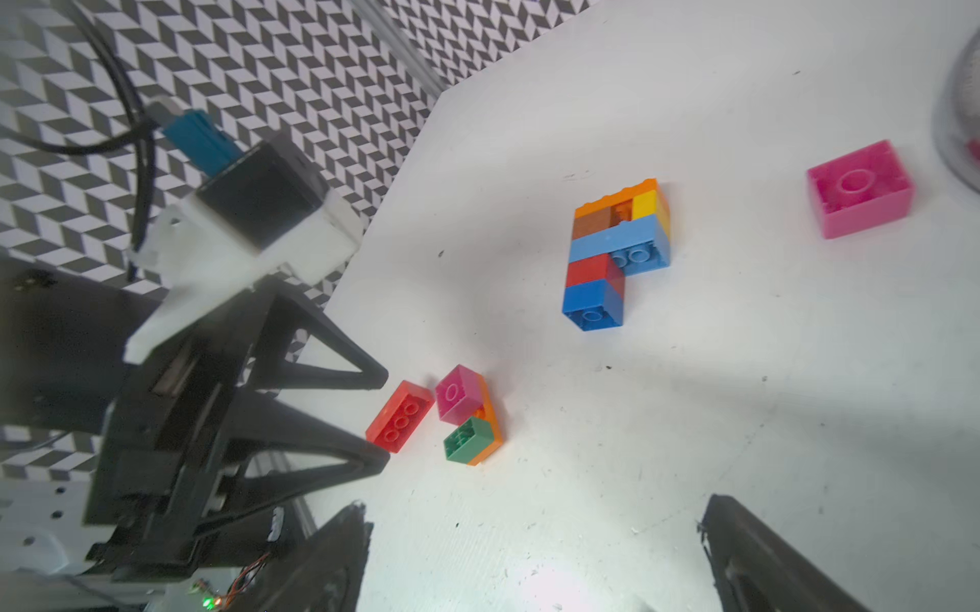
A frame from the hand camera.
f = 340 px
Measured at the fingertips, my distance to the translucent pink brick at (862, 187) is 0.209 m.
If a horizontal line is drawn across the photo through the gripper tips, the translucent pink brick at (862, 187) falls above it.
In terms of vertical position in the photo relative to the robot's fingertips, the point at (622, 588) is further down.
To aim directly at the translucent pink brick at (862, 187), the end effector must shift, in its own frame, up.
